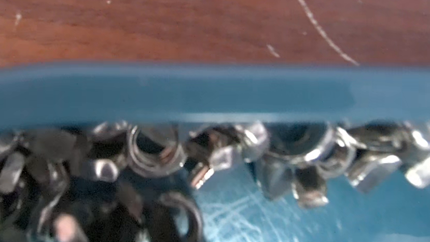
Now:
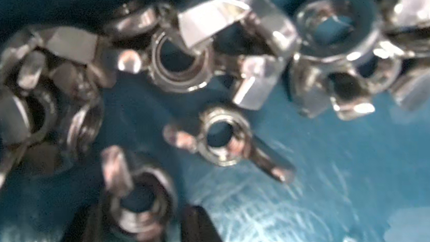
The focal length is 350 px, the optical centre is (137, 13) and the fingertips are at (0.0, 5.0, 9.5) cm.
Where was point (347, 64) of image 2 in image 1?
[305, 162]
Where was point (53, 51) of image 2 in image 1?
[33, 149]
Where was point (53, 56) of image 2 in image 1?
[33, 154]
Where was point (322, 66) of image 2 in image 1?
[283, 162]
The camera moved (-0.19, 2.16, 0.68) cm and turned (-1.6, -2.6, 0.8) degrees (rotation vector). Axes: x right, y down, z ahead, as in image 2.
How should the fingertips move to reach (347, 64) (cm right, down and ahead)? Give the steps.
In image 1: (305, 162)
Lens distortion: small, but non-square pixels can throw off triangulation
Depth by eye ≈ 8.5 cm
Right of the camera = (x − centre x) × depth / focal length = (347 − 137) × 8.5 / 350 = 5.1 cm
Down from the camera = (y − centre y) × depth / focal length = (64 − 13) × 8.5 / 350 = 1.2 cm
From the fingertips = (right, down, depth) − fingertips = (5.1, 1.2, 8.5) − (0.0, 5.0, 9.5) = (5.1, -3.8, -1.0) cm
If I closed now, would that point be between the fingertips? no
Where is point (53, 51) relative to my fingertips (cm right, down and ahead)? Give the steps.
In image 1: (33, 149)
Lens distortion: small
With the camera's turn undone = (33, 149) rotated by (1.6, 2.6, -0.8) degrees = (53, 138)
Shift in y = 138 − 51 = 87 px
Pixels from centre = 138 − 13 = 125 px
Depth = (focal length × move down − pixels from centre × move ahead) / shift = (350 × 2.16 − 125 × 0.68) / 87 = (756 − 85) / 87 = 671 / 87 = 7.7 cm
Right of the camera = (x − centre x) × depth / focal length = (53 − 137) × 7.7 / 350 = -1.8 cm
Down from the camera = (y − centre y) × depth / focal length = (51 − 13) × 7.7 / 350 = 0.8 cm
From the fingertips = (right, down, depth) − fingertips = (-1.8, 0.8, 7.7) − (0.0, 5.0, 9.5) = (-1.8, -4.2, -1.8) cm
If I closed now, would that point be between the fingertips? no
